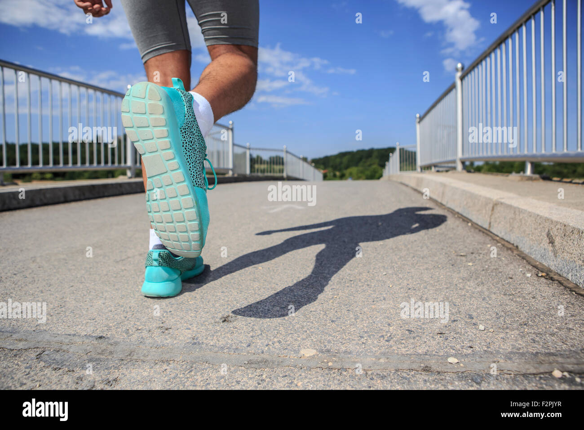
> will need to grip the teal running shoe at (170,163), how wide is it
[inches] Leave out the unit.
3.9
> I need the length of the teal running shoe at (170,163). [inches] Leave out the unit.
11.2
